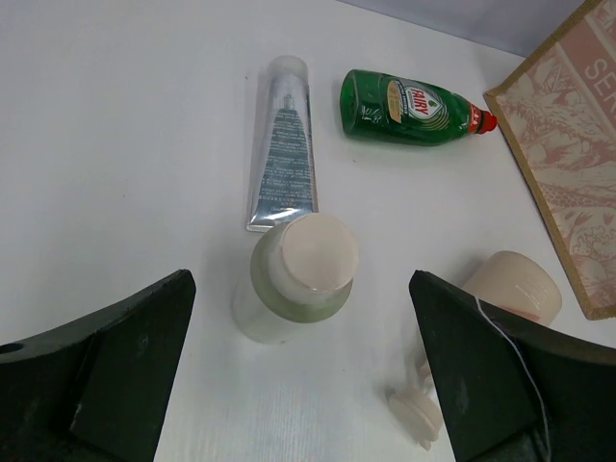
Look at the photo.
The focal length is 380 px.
**Question:** Compute the distance from the fingertips to the silvery-white tube seen at [283, 194]. [millimeters] Digits only.
**Answer:** 237

**Question:** Whether the red cap seen at [491, 122] is to the gripper's right.
**Answer:** Yes.

**Question:** In the direction the gripper is pointing, how far off is the red cap seen at [491, 122]? [millimeters] Digits only.
**Answer:** 338

